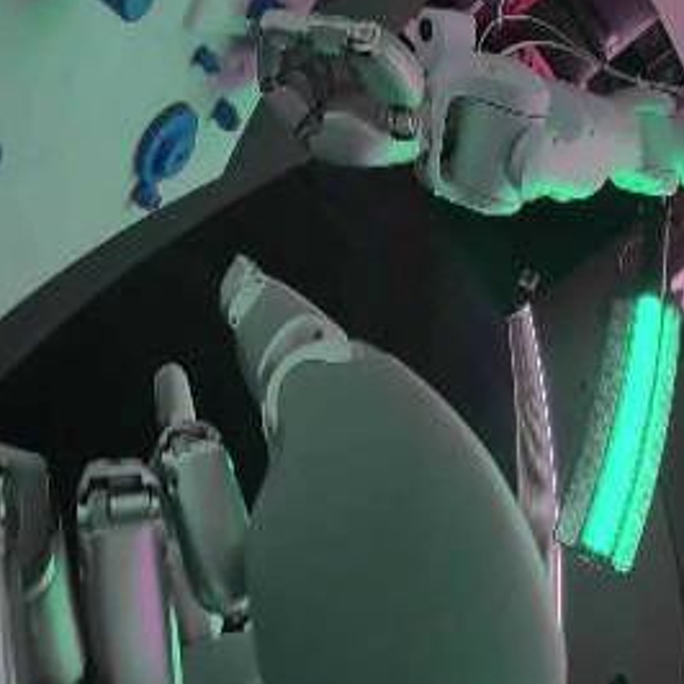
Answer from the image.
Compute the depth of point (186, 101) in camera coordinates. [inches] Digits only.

9.4

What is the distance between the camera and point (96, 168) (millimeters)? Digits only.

190

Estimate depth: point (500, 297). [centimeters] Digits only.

283.4

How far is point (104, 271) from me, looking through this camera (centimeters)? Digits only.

29.7

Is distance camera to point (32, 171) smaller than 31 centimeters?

Yep.

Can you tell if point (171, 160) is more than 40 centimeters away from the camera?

Nope.

